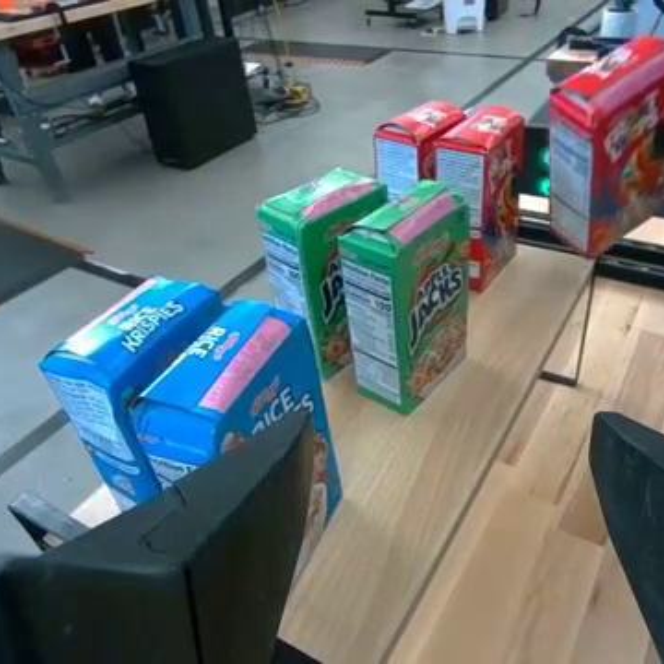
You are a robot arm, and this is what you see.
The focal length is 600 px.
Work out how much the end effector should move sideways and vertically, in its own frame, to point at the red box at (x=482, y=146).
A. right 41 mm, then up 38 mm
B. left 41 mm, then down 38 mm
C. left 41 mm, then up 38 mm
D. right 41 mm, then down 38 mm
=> A
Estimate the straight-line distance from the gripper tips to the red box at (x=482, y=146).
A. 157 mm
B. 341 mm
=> B
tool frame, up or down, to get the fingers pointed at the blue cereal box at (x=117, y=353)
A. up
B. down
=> B
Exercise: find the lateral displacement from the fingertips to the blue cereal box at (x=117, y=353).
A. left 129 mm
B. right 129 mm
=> A
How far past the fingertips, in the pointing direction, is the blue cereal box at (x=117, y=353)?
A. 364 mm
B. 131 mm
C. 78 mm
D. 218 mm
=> B
